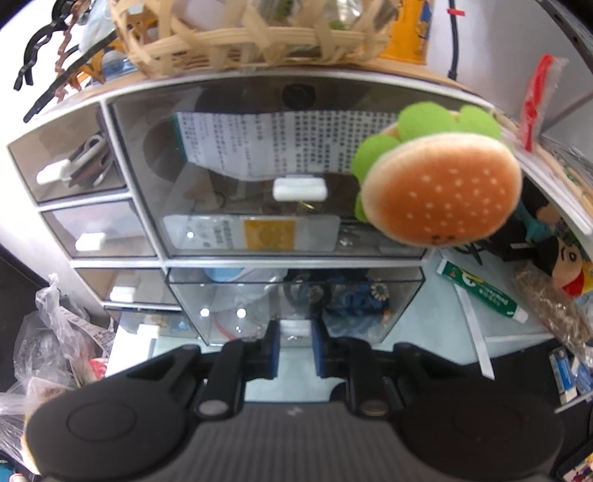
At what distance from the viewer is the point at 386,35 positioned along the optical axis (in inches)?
2.52

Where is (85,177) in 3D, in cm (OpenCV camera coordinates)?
(-9.8, -3.9, 9.6)

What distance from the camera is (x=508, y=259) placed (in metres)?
0.26

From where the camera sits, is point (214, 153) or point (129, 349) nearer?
point (214, 153)

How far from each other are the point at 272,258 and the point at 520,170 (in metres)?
0.12

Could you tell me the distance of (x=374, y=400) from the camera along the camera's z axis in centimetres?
6.3

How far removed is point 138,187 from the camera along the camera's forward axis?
0.338 ft

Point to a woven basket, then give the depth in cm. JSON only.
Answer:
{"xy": [245, 33], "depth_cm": 4.7}

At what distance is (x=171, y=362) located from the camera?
7.9cm

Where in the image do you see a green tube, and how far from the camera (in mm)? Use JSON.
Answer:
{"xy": [482, 292], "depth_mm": 232}

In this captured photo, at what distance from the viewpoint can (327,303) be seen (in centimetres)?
16.4

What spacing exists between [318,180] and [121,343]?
219mm

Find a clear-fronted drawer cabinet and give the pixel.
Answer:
(148,229)

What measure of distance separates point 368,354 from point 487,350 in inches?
7.73

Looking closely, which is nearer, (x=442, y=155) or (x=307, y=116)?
(x=442, y=155)

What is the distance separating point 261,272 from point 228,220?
1.52 inches

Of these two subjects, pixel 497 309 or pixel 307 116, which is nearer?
pixel 307 116

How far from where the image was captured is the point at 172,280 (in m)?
0.15

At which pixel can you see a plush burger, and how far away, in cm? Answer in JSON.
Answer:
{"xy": [441, 197], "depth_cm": 7.2}

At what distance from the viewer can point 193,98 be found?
3.16 inches

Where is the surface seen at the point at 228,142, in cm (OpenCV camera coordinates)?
(-2.6, -4.6, 9.9)
